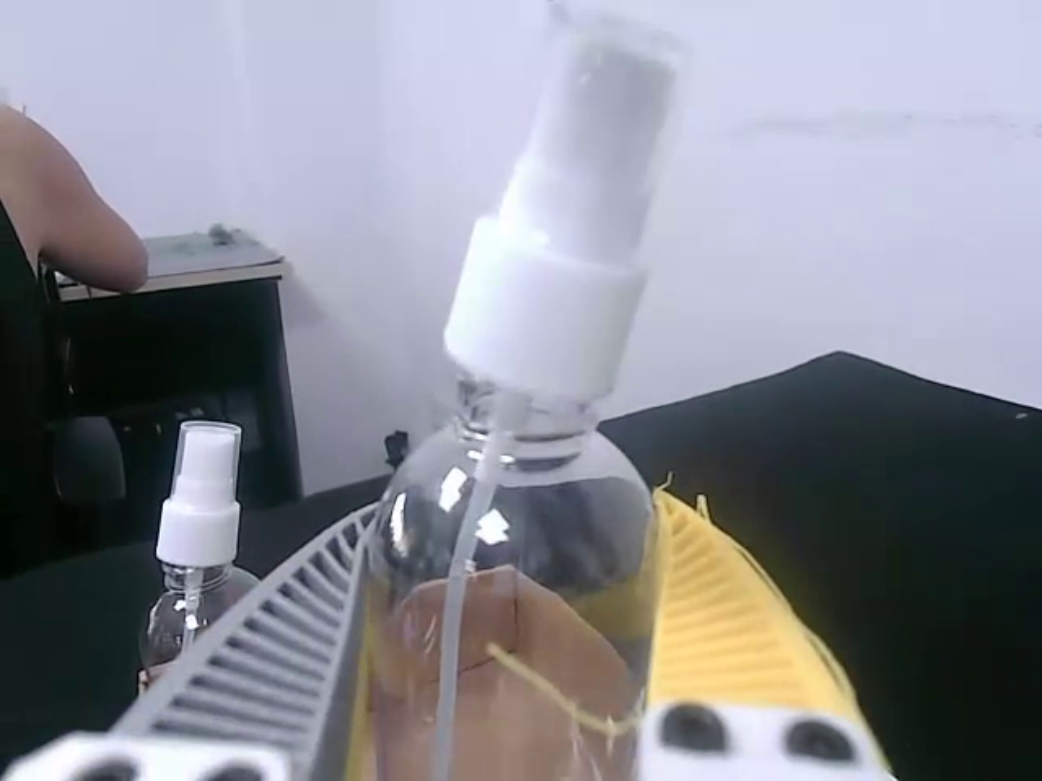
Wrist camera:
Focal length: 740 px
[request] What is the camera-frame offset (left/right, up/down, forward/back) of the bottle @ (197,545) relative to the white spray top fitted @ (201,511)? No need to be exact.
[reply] left by 2 mm, then down by 11 mm, then forward by 1 mm
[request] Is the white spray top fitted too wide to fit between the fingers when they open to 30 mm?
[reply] no
